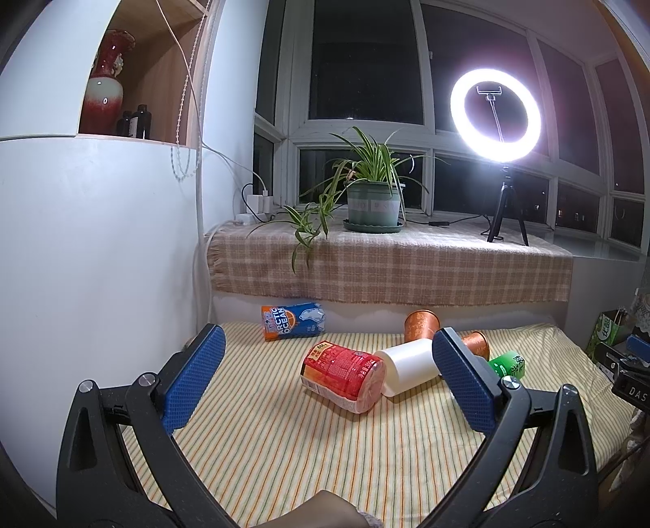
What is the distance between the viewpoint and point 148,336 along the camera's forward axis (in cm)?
34.9

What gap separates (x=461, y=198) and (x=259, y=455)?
1.327m

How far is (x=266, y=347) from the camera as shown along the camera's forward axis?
0.442 m

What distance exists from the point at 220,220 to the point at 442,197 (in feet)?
3.422

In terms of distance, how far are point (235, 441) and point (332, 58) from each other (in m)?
1.506

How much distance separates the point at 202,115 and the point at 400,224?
1.785 feet

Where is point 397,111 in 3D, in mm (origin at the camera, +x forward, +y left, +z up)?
(1058, -352, 728)

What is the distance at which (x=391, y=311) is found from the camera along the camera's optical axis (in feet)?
1.669

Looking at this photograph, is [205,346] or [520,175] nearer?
[205,346]

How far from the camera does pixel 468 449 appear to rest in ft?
0.672

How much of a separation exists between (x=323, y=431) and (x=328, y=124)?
120.2cm

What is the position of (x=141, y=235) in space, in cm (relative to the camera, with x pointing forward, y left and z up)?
(33.8, 31.2, 3.7)

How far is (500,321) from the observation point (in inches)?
19.07

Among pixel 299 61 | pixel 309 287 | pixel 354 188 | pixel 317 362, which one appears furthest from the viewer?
pixel 299 61

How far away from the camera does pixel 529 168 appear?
3.354 feet

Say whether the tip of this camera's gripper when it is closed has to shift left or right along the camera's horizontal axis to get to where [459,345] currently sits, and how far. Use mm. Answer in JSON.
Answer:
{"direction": "right", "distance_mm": 53}

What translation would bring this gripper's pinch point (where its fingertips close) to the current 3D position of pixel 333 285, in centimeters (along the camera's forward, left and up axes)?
(37.4, -1.4, -2.2)

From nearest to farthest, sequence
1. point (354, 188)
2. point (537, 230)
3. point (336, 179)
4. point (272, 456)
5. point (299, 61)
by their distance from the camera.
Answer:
point (272, 456), point (336, 179), point (354, 188), point (299, 61), point (537, 230)

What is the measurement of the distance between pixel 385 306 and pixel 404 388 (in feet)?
0.721

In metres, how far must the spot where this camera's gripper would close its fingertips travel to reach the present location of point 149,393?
0.094

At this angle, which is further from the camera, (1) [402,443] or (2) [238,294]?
(2) [238,294]

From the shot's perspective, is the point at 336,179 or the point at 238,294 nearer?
the point at 336,179

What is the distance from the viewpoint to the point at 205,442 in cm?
22.0

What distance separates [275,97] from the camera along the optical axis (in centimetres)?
104.2

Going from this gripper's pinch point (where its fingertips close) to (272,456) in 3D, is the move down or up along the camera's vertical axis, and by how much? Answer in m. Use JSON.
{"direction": "down", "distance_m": 0.197}

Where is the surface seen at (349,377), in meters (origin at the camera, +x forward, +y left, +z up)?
(0.276, -0.028, -0.144)

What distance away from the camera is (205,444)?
0.716ft
